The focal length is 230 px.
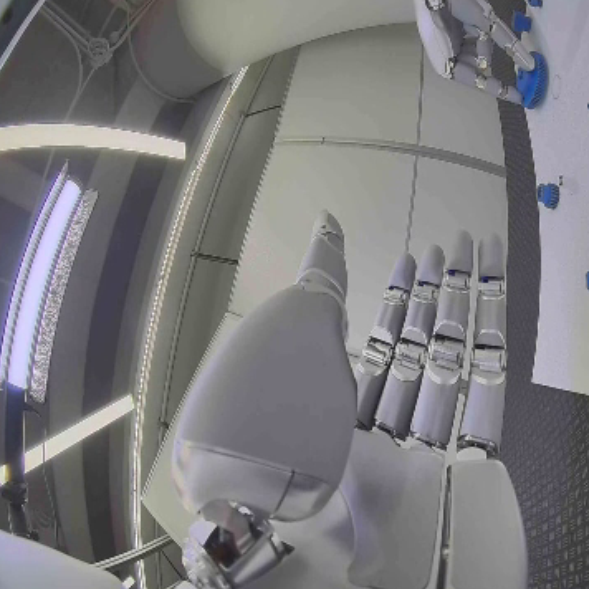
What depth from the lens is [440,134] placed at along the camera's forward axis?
0.850 metres

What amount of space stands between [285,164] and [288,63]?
154.5 cm

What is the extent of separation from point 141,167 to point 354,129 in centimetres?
182.3

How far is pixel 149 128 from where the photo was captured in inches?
65.63

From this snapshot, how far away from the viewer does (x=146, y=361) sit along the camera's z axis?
176.0cm

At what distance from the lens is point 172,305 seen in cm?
205.4

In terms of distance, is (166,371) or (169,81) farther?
(166,371)

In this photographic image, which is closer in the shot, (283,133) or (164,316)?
(283,133)

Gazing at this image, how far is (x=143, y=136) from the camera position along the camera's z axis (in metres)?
1.099

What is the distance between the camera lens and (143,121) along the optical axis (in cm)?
160.3

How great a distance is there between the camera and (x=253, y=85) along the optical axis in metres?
2.153

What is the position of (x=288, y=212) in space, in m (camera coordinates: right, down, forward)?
(-0.036, -0.356, 1.216)

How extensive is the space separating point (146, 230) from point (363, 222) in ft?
5.799

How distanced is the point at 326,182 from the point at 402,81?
65.2 cm

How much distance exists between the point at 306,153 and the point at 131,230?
5.297 feet

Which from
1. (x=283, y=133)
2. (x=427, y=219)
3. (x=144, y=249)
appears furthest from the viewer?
(x=144, y=249)

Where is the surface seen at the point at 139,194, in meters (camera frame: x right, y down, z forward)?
(-1.399, -0.702, 1.730)

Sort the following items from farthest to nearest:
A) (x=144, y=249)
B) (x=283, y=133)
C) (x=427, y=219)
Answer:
(x=144, y=249)
(x=283, y=133)
(x=427, y=219)

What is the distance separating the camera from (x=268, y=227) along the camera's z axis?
4.159ft

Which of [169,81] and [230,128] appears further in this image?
[230,128]

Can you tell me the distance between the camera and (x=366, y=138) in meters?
1.033

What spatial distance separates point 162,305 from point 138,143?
3.918 ft

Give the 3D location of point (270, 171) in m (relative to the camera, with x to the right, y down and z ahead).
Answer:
(-0.156, -0.595, 1.311)
